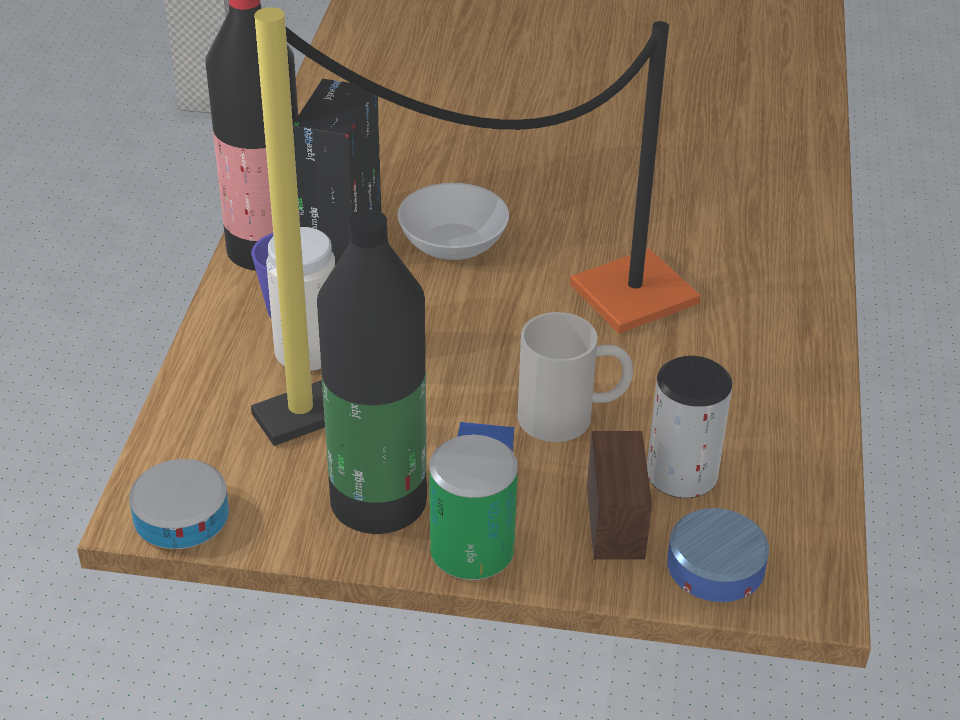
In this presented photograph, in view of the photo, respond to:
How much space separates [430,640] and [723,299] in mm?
825

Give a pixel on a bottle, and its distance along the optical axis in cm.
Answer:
(374,382), 130.6 cm

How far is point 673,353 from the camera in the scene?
161.7 centimetres

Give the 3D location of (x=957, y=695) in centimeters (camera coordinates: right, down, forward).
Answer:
(66.3, 46.6, 222.3)

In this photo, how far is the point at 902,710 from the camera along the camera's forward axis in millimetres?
2202

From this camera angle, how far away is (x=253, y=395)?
1.560m

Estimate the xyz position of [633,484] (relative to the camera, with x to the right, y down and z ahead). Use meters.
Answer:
(0.132, 0.107, 1.377)

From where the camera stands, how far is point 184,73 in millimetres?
3271

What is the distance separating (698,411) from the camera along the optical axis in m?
1.387

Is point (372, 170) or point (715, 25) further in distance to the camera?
point (715, 25)

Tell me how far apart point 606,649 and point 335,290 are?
3.745 feet

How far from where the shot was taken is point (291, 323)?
144.6cm

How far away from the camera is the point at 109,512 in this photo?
1438 mm

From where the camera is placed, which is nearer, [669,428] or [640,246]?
[669,428]

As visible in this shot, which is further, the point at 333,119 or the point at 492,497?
the point at 333,119

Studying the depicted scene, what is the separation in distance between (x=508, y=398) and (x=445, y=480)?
0.255 metres

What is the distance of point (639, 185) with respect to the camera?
62.61 inches

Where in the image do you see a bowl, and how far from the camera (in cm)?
(453, 220), 177.3 cm

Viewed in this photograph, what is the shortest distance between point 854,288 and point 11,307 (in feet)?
5.489
